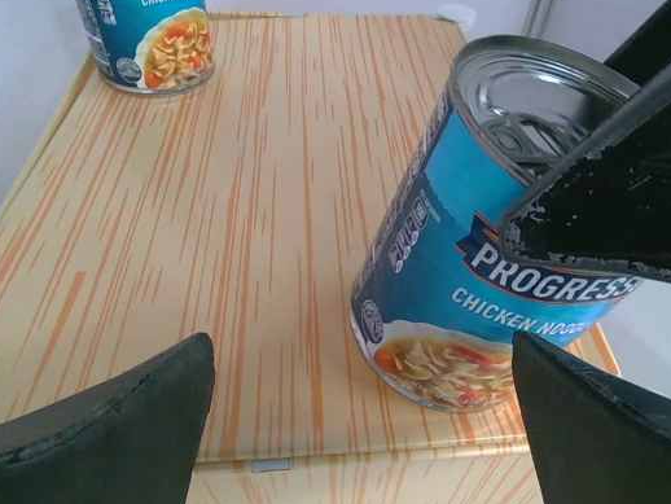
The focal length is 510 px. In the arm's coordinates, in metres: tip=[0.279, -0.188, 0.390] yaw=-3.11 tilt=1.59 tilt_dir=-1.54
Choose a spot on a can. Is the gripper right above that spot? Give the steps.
Can: at (145, 16)
Where the gripper would land: (351, 435)
Error right in the image ≈ -0.141 m
Error up in the image ≈ 0.261 m
Image right, in the arm's axes = (cos(yaw), sin(yaw)) = (cos(-3.11), sin(-3.11)) = (-1.000, -0.032)
Image up, in the arm's axes = (-sin(yaw), cos(yaw)) = (0.032, -1.000)
Move = error right × image right + error up × image up = -0.141 × (-1.000, -0.032) + 0.261 × (0.032, -1.000) = (0.149, -0.256) m
New position = tip + move = (0.279, -0.188) + (0.149, -0.256) = (0.428, -0.444) m
Length of the move = √(0.149² + (-0.256)²) = 0.296 m
Lined up (within 0.02 m)? 0.296 ≥ 0.02, so no
